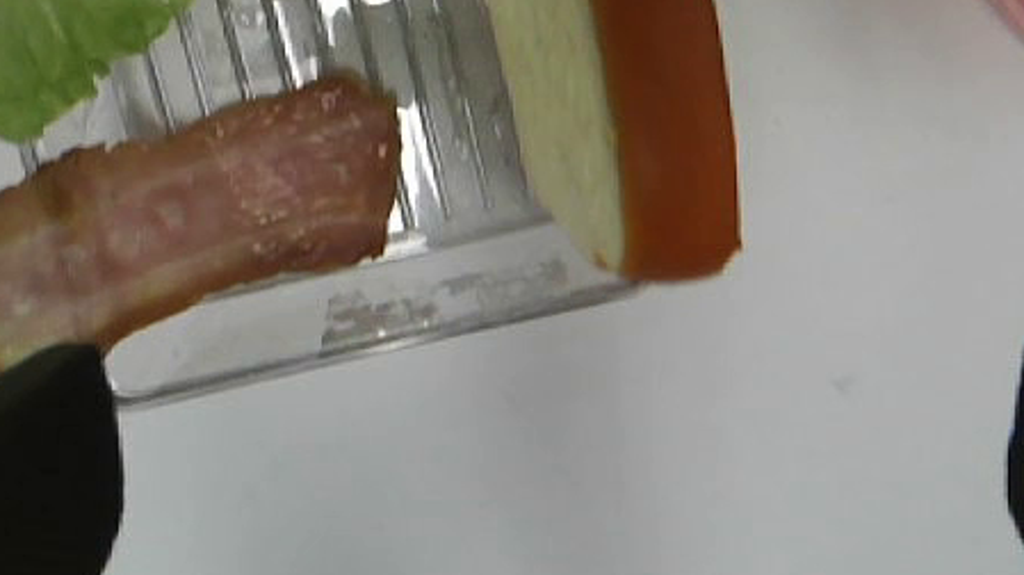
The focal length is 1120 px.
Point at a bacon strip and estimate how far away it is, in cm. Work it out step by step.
Pixel: (117, 238)
Opposite edges: (147, 142), (201, 297)
Span in pixels = sqrt((201 - 147)^2 + (297 - 142)^2) = 164 px
Real span: about 4.2 cm
Depth = focal length * real span / span in pixels = 1120 * 4.2 / 164 = 28.7 cm
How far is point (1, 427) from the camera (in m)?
0.097
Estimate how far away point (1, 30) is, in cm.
23.5
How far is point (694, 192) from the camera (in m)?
0.171
